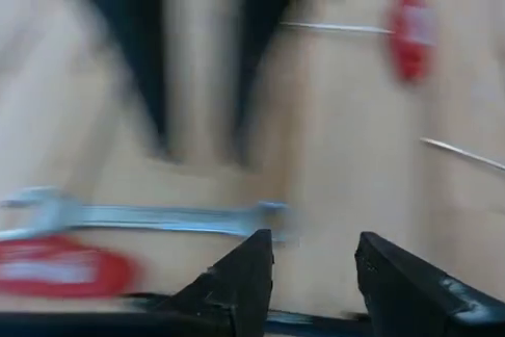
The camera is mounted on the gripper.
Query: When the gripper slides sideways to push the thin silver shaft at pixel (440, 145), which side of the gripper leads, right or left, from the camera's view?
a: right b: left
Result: a
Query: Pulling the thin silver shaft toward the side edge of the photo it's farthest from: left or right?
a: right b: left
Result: b
